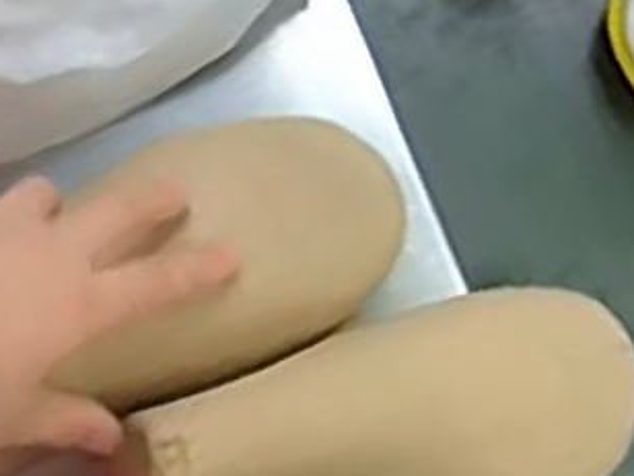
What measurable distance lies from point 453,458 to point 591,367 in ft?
0.204

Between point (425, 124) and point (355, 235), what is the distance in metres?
0.098

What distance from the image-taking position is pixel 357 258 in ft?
1.815

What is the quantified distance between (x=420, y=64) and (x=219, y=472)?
22.6 centimetres

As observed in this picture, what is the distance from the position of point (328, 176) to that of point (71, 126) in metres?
0.111

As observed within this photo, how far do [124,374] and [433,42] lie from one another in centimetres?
21.8

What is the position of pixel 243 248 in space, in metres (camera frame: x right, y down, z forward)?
(-0.028, 0.004, 0.545)

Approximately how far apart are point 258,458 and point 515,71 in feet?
0.761

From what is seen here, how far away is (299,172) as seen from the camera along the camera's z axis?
0.559 metres

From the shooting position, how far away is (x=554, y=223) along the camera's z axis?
2.079 feet

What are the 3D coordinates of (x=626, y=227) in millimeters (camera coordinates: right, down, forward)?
(133, -4, 638)

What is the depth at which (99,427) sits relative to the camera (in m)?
0.493

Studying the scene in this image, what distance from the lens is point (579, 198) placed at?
639 mm

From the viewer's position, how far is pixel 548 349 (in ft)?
1.763

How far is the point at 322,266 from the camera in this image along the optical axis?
0.549 metres

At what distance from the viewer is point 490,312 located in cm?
54.3

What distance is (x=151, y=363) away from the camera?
0.525 m

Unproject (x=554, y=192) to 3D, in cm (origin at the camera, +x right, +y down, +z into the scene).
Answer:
(10.2, -2.0, 63.7)
